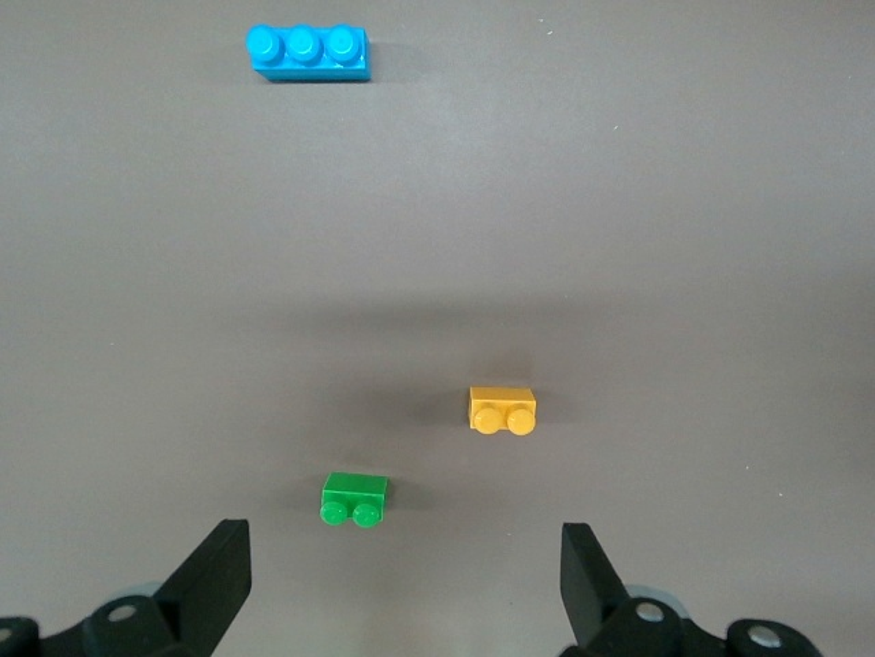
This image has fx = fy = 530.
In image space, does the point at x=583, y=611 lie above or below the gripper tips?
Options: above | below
below
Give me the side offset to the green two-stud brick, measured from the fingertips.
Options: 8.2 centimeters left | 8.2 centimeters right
8.2 centimeters left
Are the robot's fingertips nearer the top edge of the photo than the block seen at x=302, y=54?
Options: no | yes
no
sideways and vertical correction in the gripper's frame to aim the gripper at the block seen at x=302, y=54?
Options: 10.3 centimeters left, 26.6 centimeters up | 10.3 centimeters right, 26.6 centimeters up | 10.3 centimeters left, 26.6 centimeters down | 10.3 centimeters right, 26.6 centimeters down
10.3 centimeters left, 26.6 centimeters up
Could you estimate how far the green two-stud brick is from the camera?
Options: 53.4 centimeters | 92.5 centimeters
53.4 centimeters
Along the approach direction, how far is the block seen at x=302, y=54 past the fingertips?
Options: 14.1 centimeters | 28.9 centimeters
28.9 centimeters
